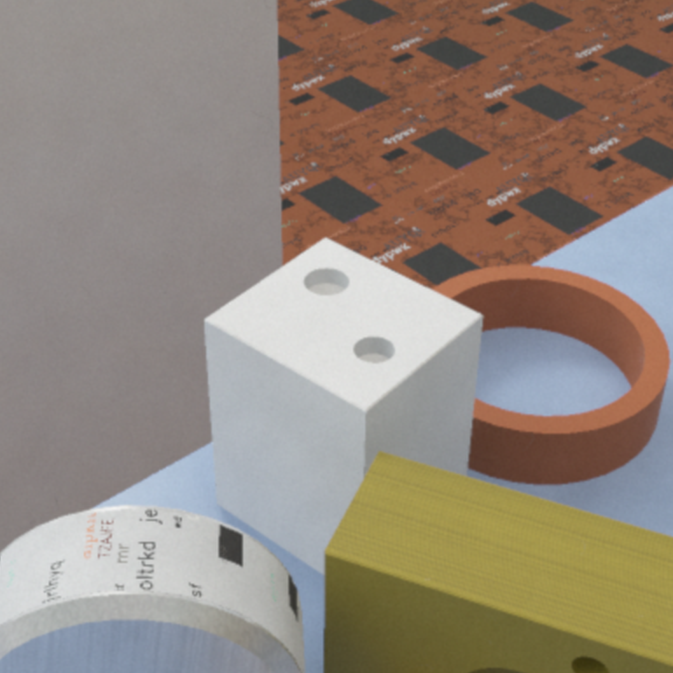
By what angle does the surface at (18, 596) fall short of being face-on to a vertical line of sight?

36 deg.

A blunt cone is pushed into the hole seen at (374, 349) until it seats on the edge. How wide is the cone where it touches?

1.2 cm.

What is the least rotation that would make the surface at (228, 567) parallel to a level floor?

34 deg.

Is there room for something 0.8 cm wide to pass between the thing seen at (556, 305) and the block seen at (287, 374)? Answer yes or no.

Yes.

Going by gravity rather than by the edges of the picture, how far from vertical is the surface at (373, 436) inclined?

0 deg.

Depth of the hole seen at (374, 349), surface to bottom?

0.7 cm.

